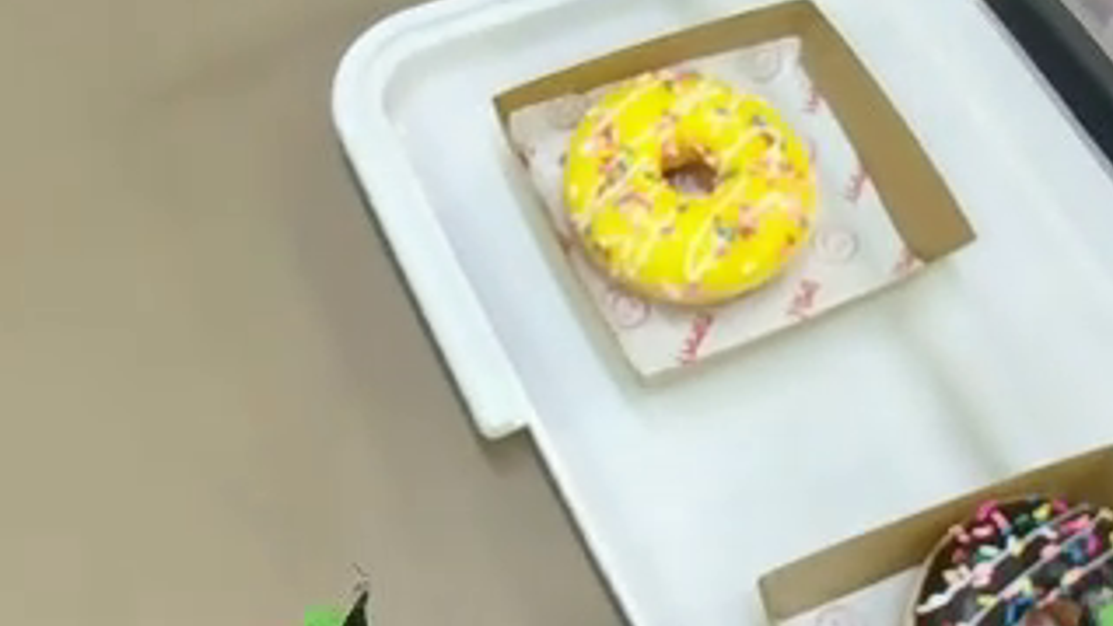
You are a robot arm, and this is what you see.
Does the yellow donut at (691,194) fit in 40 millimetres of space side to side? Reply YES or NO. NO
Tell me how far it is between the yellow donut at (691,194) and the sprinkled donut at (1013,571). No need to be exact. 192 millimetres
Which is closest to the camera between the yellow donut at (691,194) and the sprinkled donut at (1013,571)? the sprinkled donut
